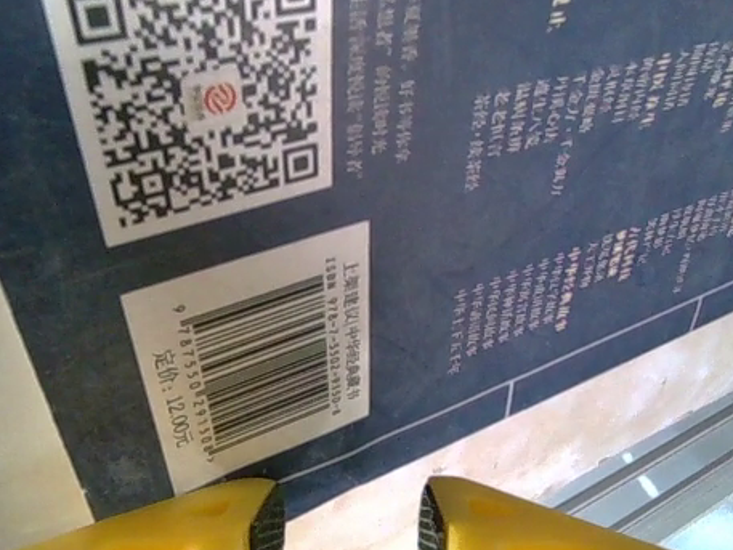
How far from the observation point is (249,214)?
7.1cm

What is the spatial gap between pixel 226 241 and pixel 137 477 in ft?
0.119

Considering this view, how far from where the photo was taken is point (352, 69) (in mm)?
68

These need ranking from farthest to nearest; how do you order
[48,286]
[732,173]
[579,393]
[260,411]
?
[579,393] → [732,173] → [260,411] → [48,286]

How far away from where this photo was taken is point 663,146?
10.2 cm

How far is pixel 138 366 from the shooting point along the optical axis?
74 mm

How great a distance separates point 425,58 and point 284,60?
0.68 inches

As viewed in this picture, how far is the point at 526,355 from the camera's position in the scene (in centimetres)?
11.3

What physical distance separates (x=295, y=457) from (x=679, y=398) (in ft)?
0.407

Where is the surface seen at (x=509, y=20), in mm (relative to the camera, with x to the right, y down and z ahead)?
(17, -30, 74)

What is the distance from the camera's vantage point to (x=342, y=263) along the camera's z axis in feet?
0.266

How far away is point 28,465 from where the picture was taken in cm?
7.7

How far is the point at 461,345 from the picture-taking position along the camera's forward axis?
0.102m

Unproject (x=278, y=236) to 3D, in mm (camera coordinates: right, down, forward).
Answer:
(-10, -5, 74)

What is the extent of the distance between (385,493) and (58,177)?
8.7 cm

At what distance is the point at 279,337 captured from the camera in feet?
0.271

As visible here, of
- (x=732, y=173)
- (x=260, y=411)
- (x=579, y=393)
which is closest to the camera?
(x=260, y=411)

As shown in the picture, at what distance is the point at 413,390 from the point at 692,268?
0.218ft

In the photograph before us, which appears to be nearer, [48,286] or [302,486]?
[48,286]

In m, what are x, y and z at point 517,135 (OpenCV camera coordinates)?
(0.020, -0.019, 0.085)

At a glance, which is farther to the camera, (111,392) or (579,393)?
(579,393)

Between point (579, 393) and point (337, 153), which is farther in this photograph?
point (579, 393)

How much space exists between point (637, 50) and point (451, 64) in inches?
1.26
